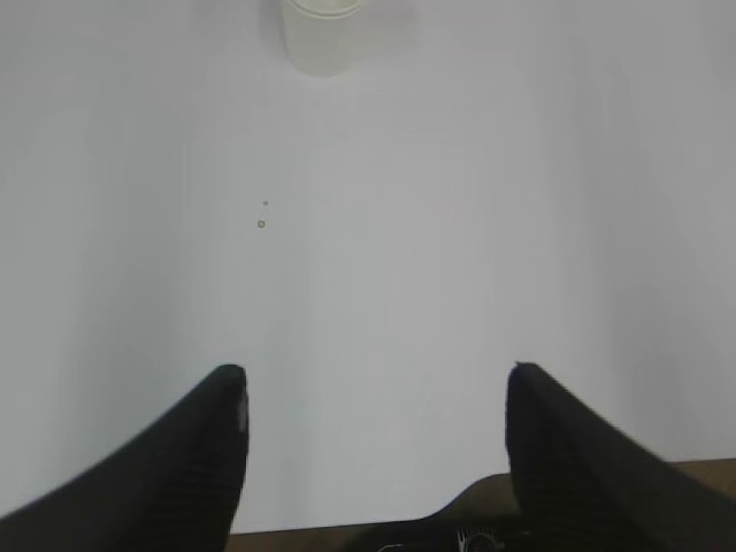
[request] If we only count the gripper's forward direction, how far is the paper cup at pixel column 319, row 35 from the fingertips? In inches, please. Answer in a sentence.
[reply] Along the gripper's pointing direction, the paper cup at pixel column 319, row 35 lies ahead of the fingertips by 13.7 in.
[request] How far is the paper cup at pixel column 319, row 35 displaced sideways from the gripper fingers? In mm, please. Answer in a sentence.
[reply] Relative to the jaws, the side-to-side position of the paper cup at pixel column 319, row 35 is 41 mm left.
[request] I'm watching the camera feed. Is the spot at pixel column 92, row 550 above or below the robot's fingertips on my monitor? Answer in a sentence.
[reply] In the frame, the spot at pixel column 92, row 550 is below the robot's fingertips.
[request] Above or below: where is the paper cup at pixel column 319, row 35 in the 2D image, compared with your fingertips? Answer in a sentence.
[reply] In the 2D image, the paper cup at pixel column 319, row 35 is above the fingertips.
